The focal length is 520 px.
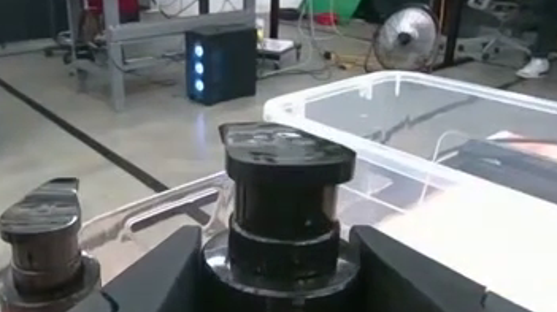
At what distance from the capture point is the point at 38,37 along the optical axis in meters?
4.529

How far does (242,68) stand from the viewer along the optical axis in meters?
3.571

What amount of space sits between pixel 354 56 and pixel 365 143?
172.61 inches

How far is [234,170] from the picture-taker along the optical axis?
0.089 m

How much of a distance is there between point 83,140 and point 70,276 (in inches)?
114.73

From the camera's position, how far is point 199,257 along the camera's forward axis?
93 millimetres

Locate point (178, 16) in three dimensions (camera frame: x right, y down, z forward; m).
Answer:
(-0.692, -0.958, 3.494)

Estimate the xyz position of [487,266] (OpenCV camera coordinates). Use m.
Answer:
(0.111, 0.059, 0.283)

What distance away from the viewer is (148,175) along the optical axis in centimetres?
248.5

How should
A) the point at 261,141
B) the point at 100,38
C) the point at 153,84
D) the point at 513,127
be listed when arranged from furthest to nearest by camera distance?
the point at 153,84
the point at 100,38
the point at 513,127
the point at 261,141

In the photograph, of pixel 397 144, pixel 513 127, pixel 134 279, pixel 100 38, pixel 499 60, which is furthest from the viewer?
pixel 499 60

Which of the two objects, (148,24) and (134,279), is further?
(148,24)

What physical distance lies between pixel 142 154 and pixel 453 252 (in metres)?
2.548

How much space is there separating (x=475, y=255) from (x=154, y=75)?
4.051 meters

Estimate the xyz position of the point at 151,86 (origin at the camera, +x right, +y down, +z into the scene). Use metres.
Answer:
(-0.970, -0.529, 3.843)

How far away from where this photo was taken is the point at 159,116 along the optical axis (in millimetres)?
3263

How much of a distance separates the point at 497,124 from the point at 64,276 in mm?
373

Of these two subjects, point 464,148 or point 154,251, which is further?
point 464,148

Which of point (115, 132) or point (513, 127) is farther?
point (115, 132)

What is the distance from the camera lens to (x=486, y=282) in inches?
11.37

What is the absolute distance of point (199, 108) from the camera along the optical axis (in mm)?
3417

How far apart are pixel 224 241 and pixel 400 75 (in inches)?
16.03

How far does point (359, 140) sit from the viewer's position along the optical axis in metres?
0.316
